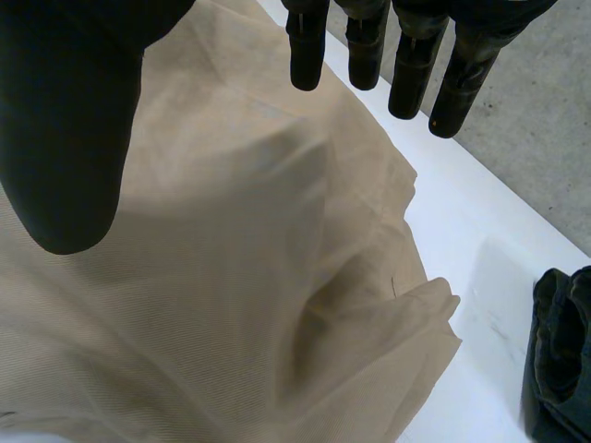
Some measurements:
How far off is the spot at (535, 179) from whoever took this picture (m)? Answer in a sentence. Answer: Measured from the camera, the spot at (535, 179) is 0.595 metres away.
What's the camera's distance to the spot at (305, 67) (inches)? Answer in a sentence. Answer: The depth of the spot at (305, 67) is 5.7 inches.
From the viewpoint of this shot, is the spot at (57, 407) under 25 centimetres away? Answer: Yep
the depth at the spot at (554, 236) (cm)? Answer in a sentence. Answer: From the viewpoint of this photo, the spot at (554, 236) is 56.0 centimetres away.
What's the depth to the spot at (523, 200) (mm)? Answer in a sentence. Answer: The range from the camera to the spot at (523, 200) is 612 millimetres.
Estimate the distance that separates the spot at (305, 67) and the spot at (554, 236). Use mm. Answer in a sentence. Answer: As the crow flies, the spot at (305, 67) to the spot at (554, 236) is 585 millimetres.
